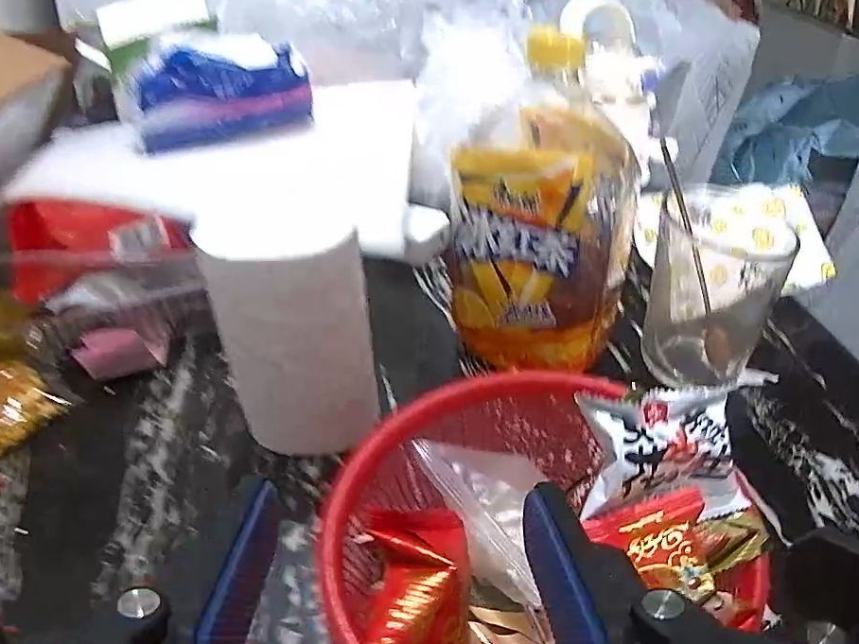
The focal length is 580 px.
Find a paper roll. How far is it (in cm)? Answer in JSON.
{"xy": [279, 264], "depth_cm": 23.6}
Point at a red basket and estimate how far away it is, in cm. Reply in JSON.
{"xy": [526, 413], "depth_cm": 27.3}
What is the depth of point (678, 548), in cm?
17.3
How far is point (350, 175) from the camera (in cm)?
40.1
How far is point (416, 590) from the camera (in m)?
0.172
